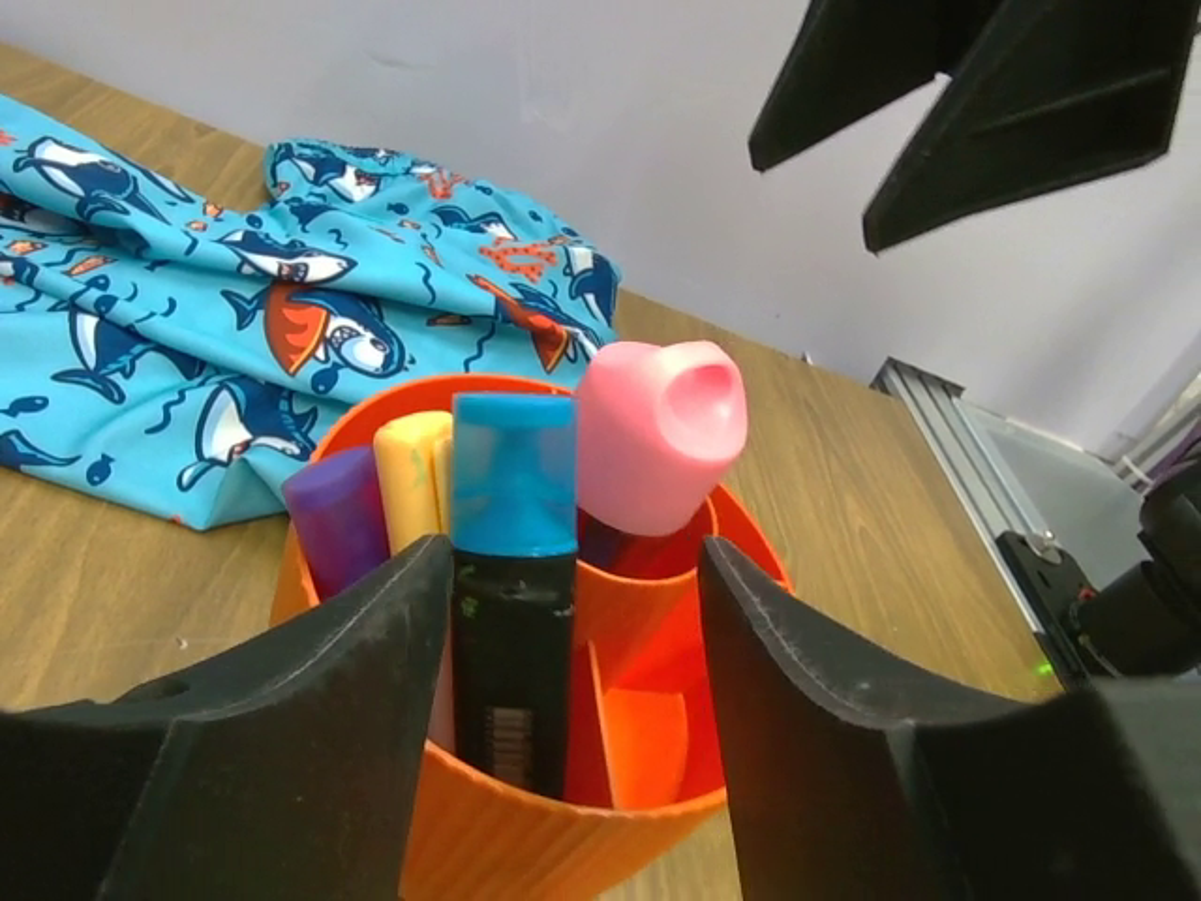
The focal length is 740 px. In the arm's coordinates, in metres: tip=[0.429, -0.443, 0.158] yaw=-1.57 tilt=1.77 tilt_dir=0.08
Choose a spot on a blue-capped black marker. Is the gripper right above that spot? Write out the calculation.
Blue-capped black marker: pixel (515, 440)
Spot straight below the gripper: (561, 575)
Error right in the image ≈ -0.018 m
Error up in the image ≈ 0.013 m
Image right, in the arm's axes = (cos(yaw), sin(yaw)) = (cos(-1.57), sin(-1.57)) = (0.001, -1.000)
Image up, in the arm's axes = (-sin(yaw), cos(yaw)) = (1.000, 0.001)
Move = error right × image right + error up × image up = -0.018 × (0.001, -1.000) + 0.013 × (1.000, 0.001) = (0.013, 0.018) m
Goal = tip + move = (0.429, -0.443) + (0.013, 0.018) = (0.442, -0.425) m
Distance to move = √(0.013² + 0.018²) = 0.022 m
Lined up (within 0.02 m)? 0.022 ≥ 0.02, so no
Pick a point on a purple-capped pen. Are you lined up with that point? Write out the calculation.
Purple-capped pen: pixel (331, 498)
Spot straight below the gripper: (561, 575)
Error right in the image ≈ -0.050 m
Error up in the image ≈ 0.014 m
Image right, in the arm's axes = (cos(yaw), sin(yaw)) = (cos(-1.57), sin(-1.57)) = (0.001, -1.000)
Image up, in the arm's axes = (-sin(yaw), cos(yaw)) = (1.000, 0.001)
Move = error right × image right + error up × image up = -0.050 × (0.001, -1.000) + 0.014 × (1.000, 0.001) = (0.014, 0.050) m
Goal = tip + move = (0.429, -0.443) + (0.014, 0.050) = (0.443, -0.393) m
Distance to move = √(0.014² + 0.050²) = 0.052 m
Lined up (within 0.02 m)? 0.052 ≥ 0.02, so no
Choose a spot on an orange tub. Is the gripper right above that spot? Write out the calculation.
Orange tub: pixel (490, 839)
Spot straight below the gripper: (561, 575)
Error right in the image ≈ 0.003 m
Error up in the image ≈ -0.033 m
Image right, in the arm's axes = (cos(yaw), sin(yaw)) = (cos(-1.57), sin(-1.57)) = (0.001, -1.000)
Image up, in the arm's axes = (-sin(yaw), cos(yaw)) = (1.000, 0.001)
Move = error right × image right + error up × image up = 0.003 × (0.001, -1.000) + (-0.033) × (1.000, 0.001) = (-0.033, -0.003) m
Goal = tip + move = (0.429, -0.443) + (-0.033, -0.003) = (0.396, -0.446) m
Distance to move = √((-0.033)² + (-0.003)²) = 0.033 m
Lined up (within 0.02 m)? 0.033 ≥ 0.02, so no
